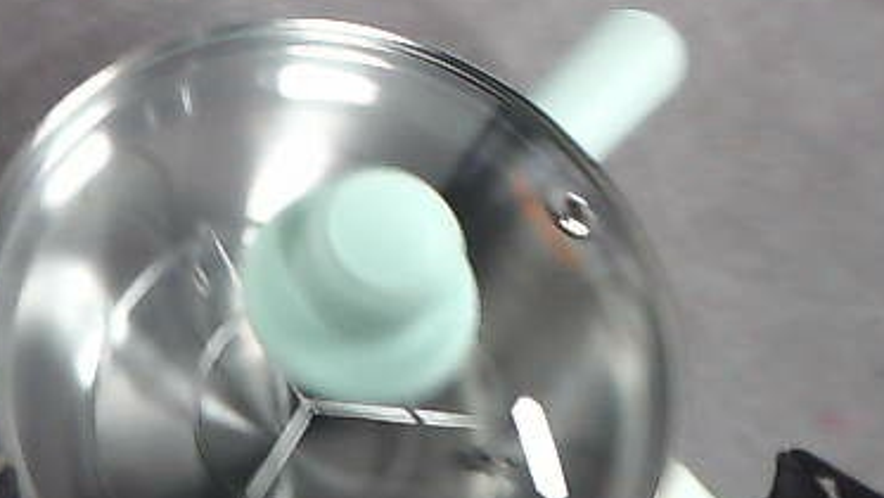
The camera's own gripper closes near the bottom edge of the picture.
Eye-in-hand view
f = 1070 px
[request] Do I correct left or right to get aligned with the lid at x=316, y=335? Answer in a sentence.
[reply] The lid at x=316, y=335 lies to the gripper's left.
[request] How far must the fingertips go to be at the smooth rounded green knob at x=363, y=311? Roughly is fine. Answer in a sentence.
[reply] From the fingertips, the distance to the smooth rounded green knob at x=363, y=311 comes to 8 centimetres.
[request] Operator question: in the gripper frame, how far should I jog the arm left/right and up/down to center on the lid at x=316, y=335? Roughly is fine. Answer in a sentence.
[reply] To line the gripper up with the lid at x=316, y=335 in its own frame, it should move 2 centimetres to the left and 2 centimetres down.
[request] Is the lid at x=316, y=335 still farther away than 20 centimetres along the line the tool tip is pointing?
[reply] no
